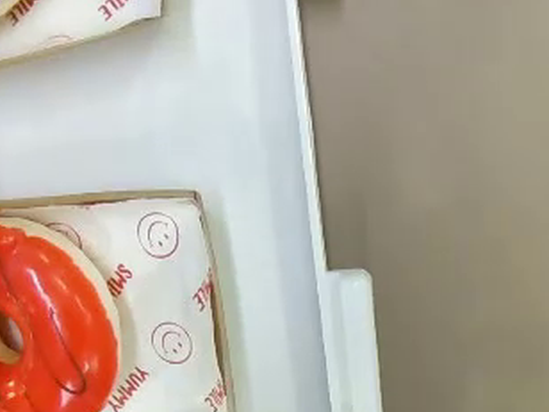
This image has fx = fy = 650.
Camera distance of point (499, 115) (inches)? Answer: approximately 9.3 in
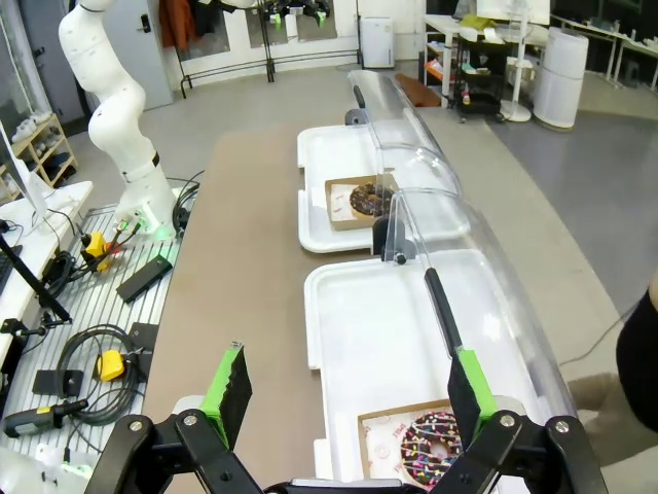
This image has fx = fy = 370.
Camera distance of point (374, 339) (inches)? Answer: approximately 20.6 in
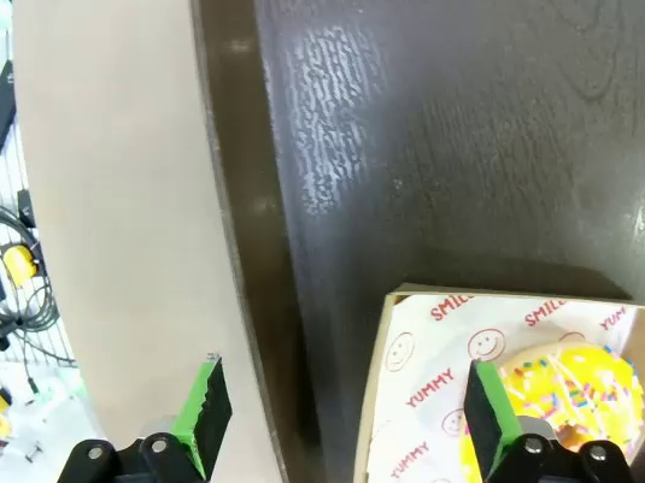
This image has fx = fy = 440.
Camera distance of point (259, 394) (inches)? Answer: approximately 17.8 in
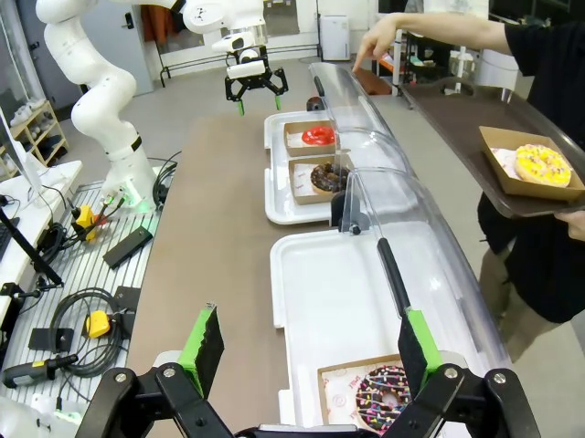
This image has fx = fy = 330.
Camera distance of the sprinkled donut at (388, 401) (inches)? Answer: approximately 14.5 in
